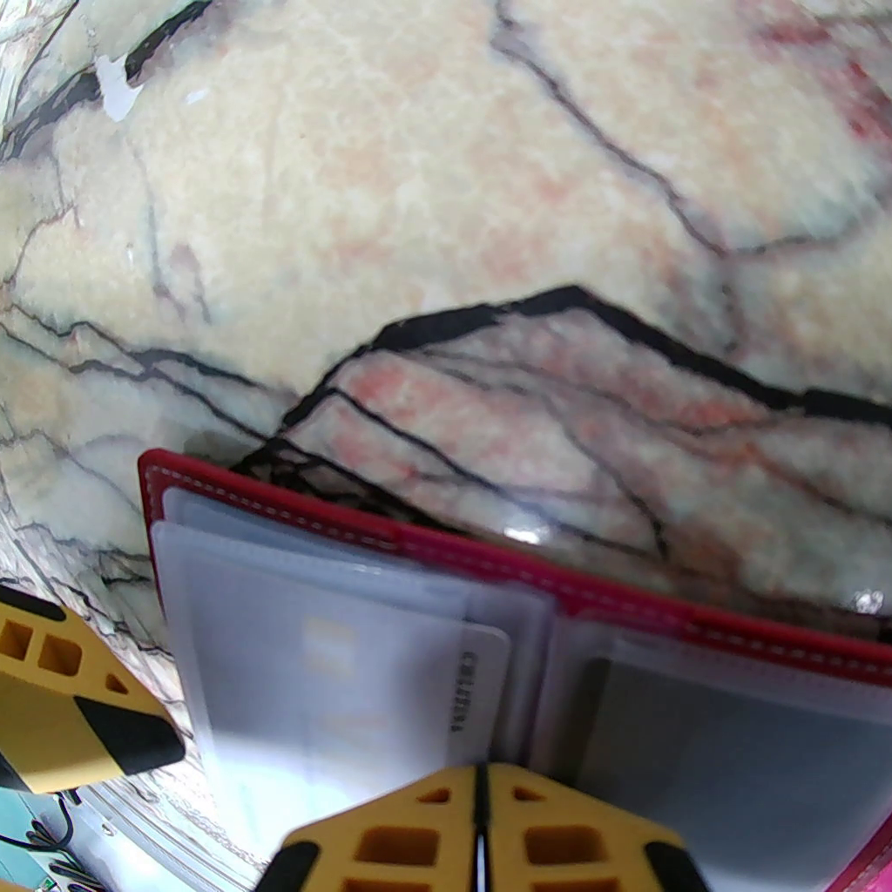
If the dark card @ (750, 750) were pushed toward the left edge of the photo, would it get horizontally farther from the pale grey credit card @ (367, 689)? no
Which word wrongly describes where the pale grey credit card @ (367, 689) is relative to the dark card @ (750, 750), left or right? right
